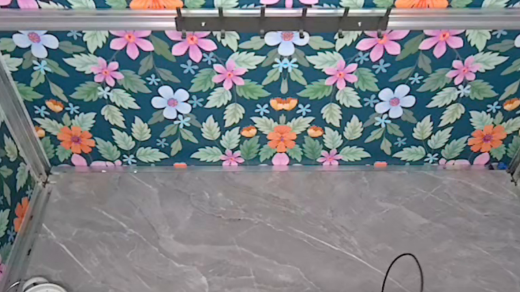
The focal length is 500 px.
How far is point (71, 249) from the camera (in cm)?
108.5
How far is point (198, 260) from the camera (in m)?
1.064
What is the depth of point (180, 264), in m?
1.063
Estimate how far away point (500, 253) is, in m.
1.084
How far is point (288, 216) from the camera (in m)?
1.144
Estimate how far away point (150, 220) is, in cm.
113.9
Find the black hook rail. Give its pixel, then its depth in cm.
(221, 23), 94.0 cm
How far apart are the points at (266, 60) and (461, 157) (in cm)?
55.9
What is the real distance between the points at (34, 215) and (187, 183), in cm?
37.6
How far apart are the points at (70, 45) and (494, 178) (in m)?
1.010
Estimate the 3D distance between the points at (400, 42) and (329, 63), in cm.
14.8
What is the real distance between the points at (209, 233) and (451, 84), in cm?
62.5
